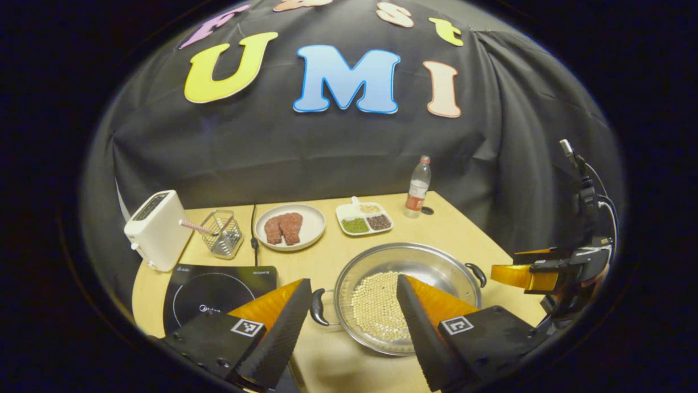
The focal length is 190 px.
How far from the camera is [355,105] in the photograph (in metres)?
0.55

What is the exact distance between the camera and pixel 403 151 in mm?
682

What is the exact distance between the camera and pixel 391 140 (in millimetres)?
647

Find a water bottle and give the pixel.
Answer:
(417, 188)

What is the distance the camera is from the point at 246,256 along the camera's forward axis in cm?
41.5

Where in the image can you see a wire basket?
(220,233)

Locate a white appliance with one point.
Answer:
[156, 230]

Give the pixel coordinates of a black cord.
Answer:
(253, 239)

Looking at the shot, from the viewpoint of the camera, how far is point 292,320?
8.6 cm

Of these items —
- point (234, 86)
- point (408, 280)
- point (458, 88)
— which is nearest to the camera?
point (408, 280)

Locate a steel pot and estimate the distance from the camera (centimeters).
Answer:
(436, 266), 35.8 centimeters

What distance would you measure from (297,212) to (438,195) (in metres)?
0.64

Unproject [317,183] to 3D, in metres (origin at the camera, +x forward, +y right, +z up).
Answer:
(0.665, -0.118, 0.053)

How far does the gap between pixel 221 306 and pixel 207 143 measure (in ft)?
1.85

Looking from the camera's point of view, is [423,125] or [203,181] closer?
[203,181]

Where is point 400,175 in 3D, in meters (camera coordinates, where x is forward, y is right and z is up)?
(0.735, 0.214, 0.101)

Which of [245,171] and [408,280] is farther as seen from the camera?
[245,171]

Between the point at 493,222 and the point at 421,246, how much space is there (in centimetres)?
78.3

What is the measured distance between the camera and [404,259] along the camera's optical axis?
0.39m

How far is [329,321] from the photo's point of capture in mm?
280

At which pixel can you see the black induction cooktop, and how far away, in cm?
(214, 289), 25.1 cm

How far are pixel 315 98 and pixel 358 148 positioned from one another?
0.25 meters

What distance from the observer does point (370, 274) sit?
14.73 inches
